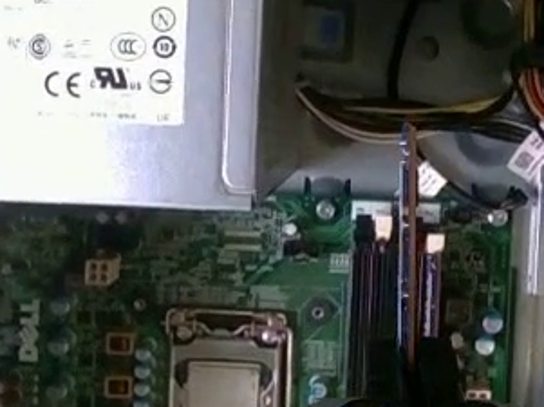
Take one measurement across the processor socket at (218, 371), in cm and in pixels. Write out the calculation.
Physical size ≈ 5.1 cm
Endpoints: (170, 371), (291, 371)
Apparent size = 291 - 170 = 121 px
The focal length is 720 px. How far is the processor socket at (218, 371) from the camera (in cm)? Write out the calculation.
Distance from the camera = focal length · physical size / apparent size = 720 · 5.1 / 121 = 30.3 cm
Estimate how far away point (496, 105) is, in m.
0.294
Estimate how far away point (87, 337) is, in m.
0.301
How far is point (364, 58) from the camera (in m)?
0.308
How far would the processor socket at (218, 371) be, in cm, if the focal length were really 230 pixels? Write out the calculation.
Distance from the camera = focal length · physical size / apparent size = 230 · 5.1 / 121 = 9.7 cm
